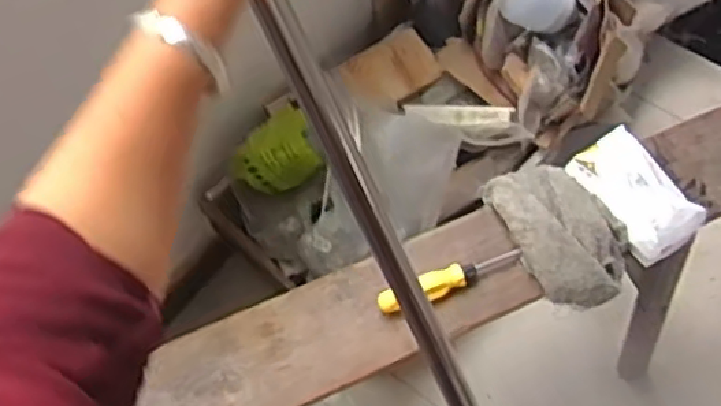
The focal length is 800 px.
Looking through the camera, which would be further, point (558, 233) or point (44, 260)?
point (558, 233)

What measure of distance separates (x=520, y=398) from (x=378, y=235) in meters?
0.928

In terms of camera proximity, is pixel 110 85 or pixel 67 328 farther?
pixel 110 85

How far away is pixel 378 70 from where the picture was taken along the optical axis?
4.267 feet

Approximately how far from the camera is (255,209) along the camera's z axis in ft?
4.133

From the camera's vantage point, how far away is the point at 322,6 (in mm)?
1284

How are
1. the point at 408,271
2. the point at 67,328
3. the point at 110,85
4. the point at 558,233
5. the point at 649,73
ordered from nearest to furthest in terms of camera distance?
the point at 67,328 < the point at 110,85 < the point at 408,271 < the point at 558,233 < the point at 649,73

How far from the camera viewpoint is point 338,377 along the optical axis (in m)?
0.916

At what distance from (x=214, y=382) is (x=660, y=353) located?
2.566ft

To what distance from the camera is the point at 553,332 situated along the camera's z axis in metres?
1.352

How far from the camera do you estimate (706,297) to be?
1369 millimetres

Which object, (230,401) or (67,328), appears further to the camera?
(230,401)

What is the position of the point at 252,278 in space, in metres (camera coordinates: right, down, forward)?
(-0.194, 0.135, 1.456)

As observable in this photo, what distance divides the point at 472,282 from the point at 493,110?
36.6cm

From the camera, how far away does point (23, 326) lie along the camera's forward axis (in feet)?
1.070

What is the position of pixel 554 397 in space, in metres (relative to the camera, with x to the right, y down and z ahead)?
(0.327, 0.326, 1.348)

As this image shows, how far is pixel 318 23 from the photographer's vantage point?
4.259 ft

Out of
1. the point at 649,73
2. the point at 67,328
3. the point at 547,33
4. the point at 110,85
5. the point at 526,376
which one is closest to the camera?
the point at 67,328

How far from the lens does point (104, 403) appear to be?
34.0 cm

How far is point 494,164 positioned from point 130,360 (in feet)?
3.184

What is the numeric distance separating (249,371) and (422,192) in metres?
0.383

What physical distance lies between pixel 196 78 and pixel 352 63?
3.007ft

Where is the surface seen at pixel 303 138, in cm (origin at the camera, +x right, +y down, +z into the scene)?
(-8.5, -9.5, 118.7)
